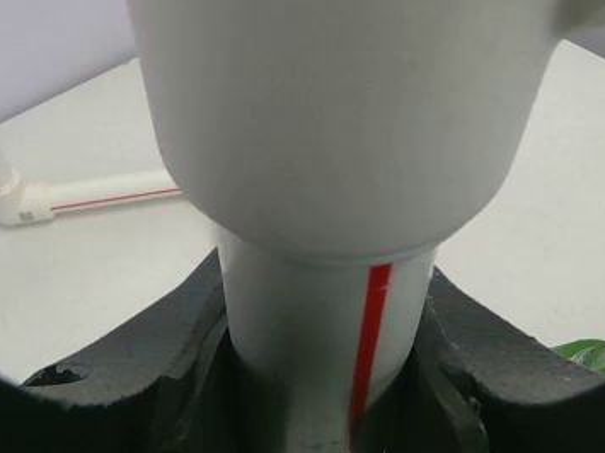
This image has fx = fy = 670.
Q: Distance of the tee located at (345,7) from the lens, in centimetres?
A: Roughly 4.9 centimetres from the viewpoint.
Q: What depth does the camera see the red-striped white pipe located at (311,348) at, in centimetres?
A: Somewhere near 8.5 centimetres.
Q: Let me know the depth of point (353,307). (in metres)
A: 0.078 metres or so.
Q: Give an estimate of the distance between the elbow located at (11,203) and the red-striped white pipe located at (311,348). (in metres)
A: I'd say 0.530 metres.
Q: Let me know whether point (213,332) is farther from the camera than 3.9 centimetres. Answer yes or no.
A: Yes.
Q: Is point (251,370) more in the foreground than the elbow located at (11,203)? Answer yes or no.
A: Yes.
